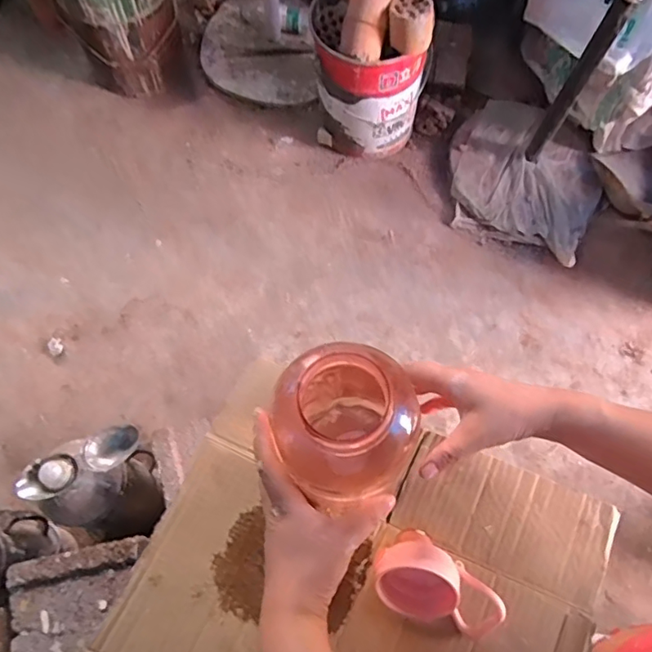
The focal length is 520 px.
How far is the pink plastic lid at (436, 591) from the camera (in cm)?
43.3
